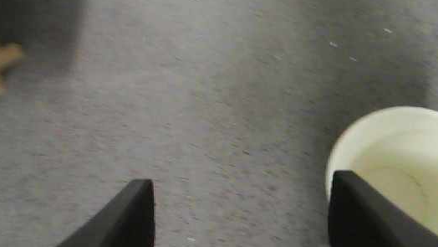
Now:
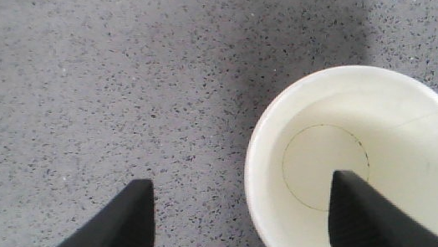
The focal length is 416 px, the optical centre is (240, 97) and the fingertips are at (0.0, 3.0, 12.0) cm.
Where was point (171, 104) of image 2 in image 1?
[261, 144]
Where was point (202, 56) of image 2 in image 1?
[288, 108]
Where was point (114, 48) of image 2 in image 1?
[220, 100]
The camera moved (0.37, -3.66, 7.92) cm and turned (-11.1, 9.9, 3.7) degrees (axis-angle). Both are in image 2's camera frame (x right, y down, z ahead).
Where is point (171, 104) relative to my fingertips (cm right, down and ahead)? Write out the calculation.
In image 1: (261, 144)
Lens distortion: small
With the camera's turn undone = (261, 144) rotated by (11.1, -9.9, -3.7) degrees = (189, 64)
Shift in y = 64 − 104 = -40 px
Pixels from centre = 64 − 97 = -33 px
Depth = (focal length × move down − pixels from centre × move ahead) / shift = (416 × (-3.66) − (-33) × 7.92) / (-40) = (-1522.56 − (-261.36)) / (-40) = -1261.2 / (-40) = 31.5 cm
Right of the camera = (x − centre x) × depth / focal length = (171 − 240) × 31.5 / 416 = -5.2 cm
Down from the camera = (y − centre y) × depth / focal length = (104 − 97) × 31.5 / 416 = 0.5 cm
Offset = (right, down, depth) − fingertips = (-5.2, 0.5, 31.5) − (0.0, 3.0, 12.0) = (-5.2, -2.5, 19.5) cm
Between the fingers? no
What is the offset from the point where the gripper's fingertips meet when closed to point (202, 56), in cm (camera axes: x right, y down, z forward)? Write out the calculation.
In image 1: (288, 108)
Lens distortion: small
With the camera's turn undone = (288, 108) rotated by (11.1, -9.9, -3.7) degrees = (214, 26)
Shift in y = 26 − 56 = -30 px
Pixels from centre = 26 − 97 = -71 px
Depth = (focal length × move down − pixels from centre × move ahead) / shift = (416 × (-3.66) − (-71) × 7.92) / (-30) = (-1522.56 − (-562.32)) / (-30) = -960.24 / (-30) = 32.0 cm
Right of the camera = (x − centre x) × depth / focal length = (202 − 240) × 32.0 / 416 = -2.9 cm
Down from the camera = (y − centre y) × depth / focal length = (56 − 97) × 32.0 / 416 = -3.2 cm
Offset = (right, down, depth) − fingertips = (-2.9, -3.2, 32.0) − (0.0, 3.0, 12.0) = (-2.9, -6.2, 20.0) cm
Between the fingers? no
